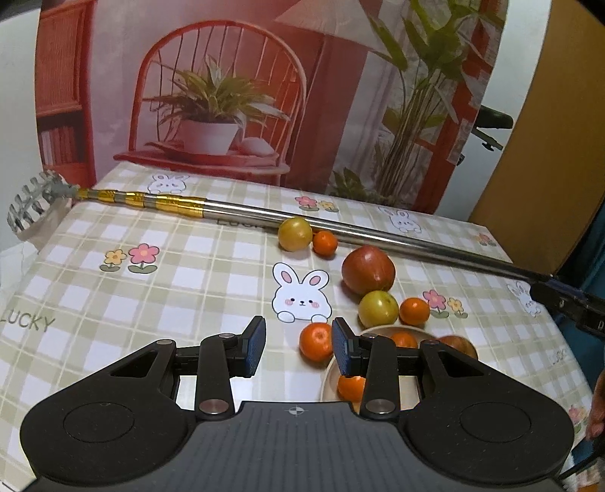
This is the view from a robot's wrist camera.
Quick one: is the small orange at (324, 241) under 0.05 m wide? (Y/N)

Y

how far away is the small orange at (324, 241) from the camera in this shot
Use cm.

39.6 cm

